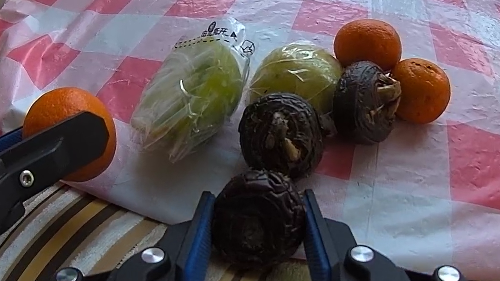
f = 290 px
Side to side, the width of the dark wrinkled round fruit at (258, 215) is about 3.4 cm.
The dark wrinkled round fruit at (258, 215) sits 10.1 cm from the camera.
The camera sees the orange at (425, 86) at a depth of 13.4 cm.
The actual distance between the orange at (425, 86) and the dark wrinkled round fruit at (258, 215) is close to 10.7 cm.
